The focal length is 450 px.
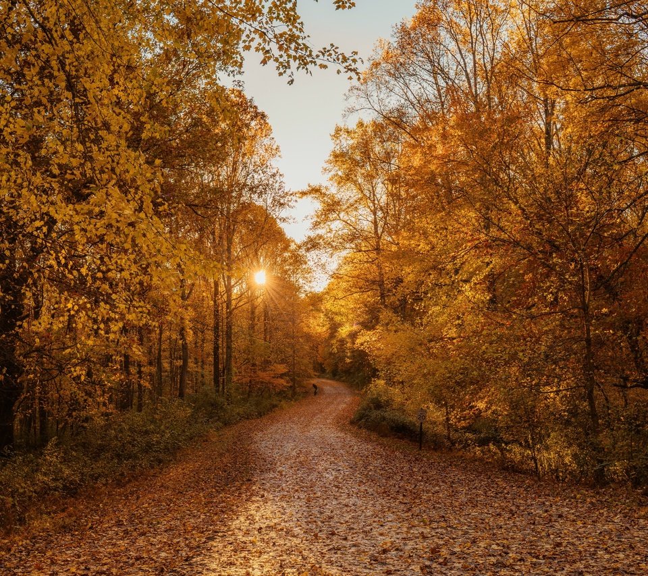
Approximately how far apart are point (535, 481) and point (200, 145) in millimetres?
10704

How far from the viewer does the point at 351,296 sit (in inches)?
818

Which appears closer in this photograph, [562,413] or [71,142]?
[71,142]

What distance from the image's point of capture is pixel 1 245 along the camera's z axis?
530 centimetres

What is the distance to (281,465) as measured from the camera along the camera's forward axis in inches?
469

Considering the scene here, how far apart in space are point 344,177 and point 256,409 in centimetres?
1290

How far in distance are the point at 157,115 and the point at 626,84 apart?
8.61 meters

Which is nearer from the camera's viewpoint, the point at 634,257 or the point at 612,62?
the point at 612,62

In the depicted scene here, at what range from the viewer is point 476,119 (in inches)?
498

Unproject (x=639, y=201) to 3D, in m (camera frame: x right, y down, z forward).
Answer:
(6.13, -1.68, 8.71)

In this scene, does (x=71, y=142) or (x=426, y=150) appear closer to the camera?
(x=71, y=142)

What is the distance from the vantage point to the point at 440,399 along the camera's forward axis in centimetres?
1274

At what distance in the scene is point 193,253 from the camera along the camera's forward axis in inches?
155

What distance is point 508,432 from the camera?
36.2 feet

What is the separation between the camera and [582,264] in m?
8.88

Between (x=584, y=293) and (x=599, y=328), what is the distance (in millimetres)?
779

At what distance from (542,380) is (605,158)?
466 centimetres

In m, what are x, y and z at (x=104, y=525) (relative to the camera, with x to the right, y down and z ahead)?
(-3.57, 3.88, 7.31)

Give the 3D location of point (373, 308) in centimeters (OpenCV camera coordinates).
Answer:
(248, 103, 2239)

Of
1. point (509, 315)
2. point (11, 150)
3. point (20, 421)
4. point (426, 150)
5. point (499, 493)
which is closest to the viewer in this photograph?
point (11, 150)

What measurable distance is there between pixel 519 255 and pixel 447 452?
653 centimetres

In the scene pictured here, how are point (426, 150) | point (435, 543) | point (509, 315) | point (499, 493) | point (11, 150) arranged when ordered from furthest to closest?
point (426, 150), point (509, 315), point (499, 493), point (435, 543), point (11, 150)

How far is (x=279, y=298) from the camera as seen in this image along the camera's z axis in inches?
1350
